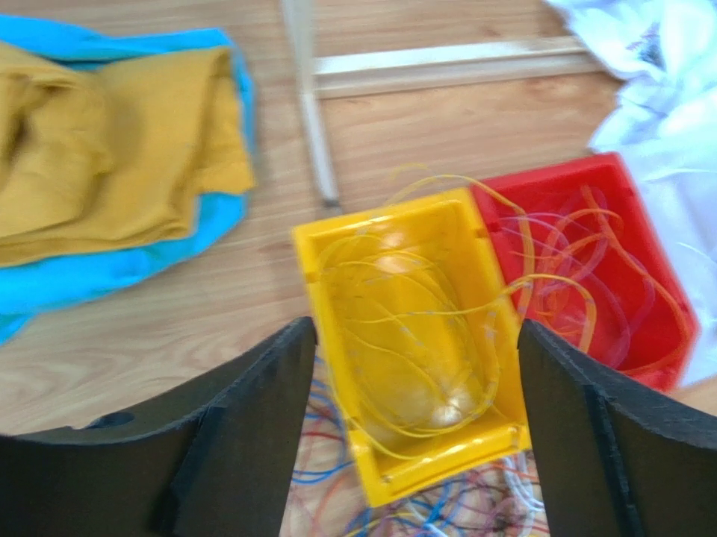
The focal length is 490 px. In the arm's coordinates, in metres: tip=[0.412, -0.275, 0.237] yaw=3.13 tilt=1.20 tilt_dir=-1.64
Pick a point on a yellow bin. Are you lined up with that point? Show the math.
Yellow bin: pixel (412, 370)
Going straight down, the gripper lands at: (367, 391)
Error right in the picture ≈ 0.033 m
Error up in the picture ≈ 0.016 m
Picture right, in the arm's axes = (cos(yaw), sin(yaw)) = (cos(3.13), sin(3.13)) = (-1.000, 0.012)
Picture up, in the arm's axes = (-sin(yaw), cos(yaw)) = (-0.012, -1.000)
Move = error right × picture right + error up × picture up = 0.033 × (-1.000, 0.012) + 0.016 × (-0.012, -1.000) = (-0.033, -0.016) m
Goal = tip + move = (0.412, -0.275) + (-0.033, -0.016) = (0.379, -0.291) m
Length of the move = √((-0.033)² + (-0.016)²) = 0.037 m
Lined up (within 0.02 m)? 0.037 ≥ 0.02, so no
